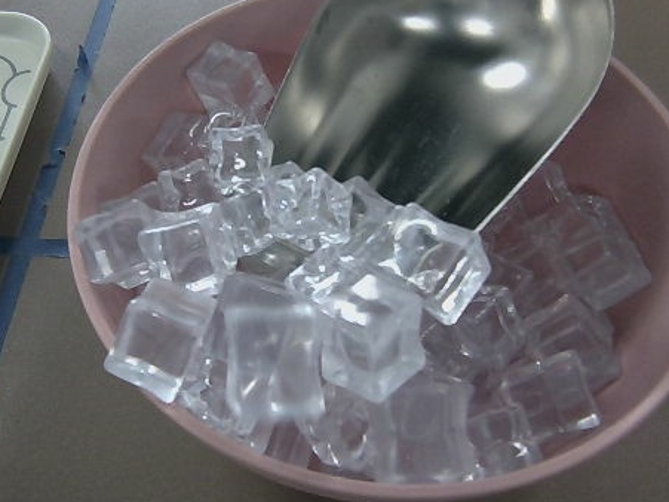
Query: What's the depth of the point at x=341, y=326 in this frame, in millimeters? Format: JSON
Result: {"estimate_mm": 190}
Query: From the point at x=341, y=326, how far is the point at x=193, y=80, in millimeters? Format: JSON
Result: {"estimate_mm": 125}
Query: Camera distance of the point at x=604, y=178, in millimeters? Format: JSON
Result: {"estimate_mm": 263}
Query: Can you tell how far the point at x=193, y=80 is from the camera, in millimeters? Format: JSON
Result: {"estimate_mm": 261}
